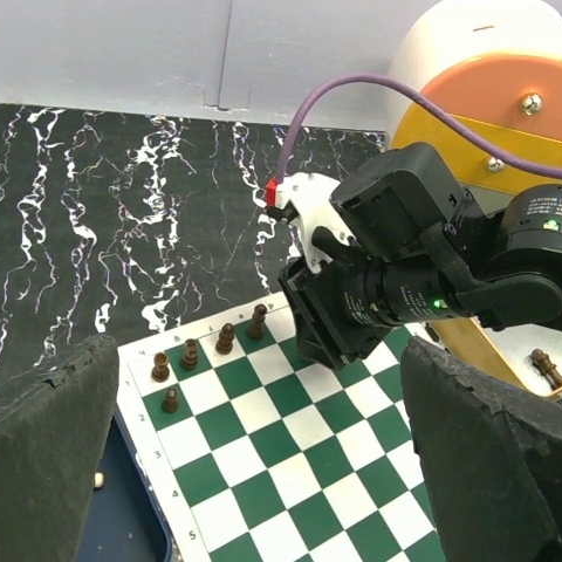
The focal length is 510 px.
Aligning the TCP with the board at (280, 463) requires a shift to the right.
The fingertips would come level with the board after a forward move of 8.6cm.
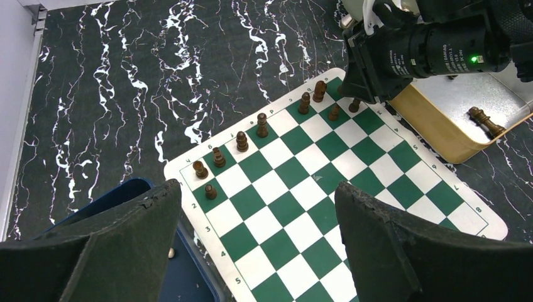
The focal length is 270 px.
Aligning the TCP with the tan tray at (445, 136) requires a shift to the right.
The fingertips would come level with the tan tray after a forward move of 16.9cm.
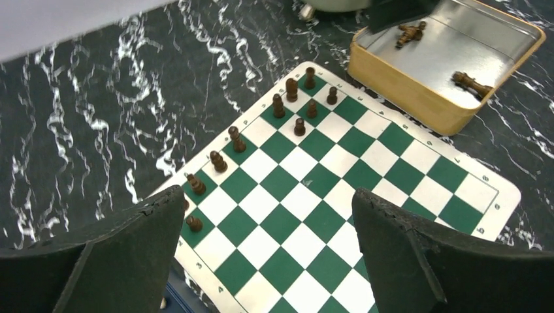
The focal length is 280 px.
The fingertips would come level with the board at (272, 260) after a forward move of 3.3cm.
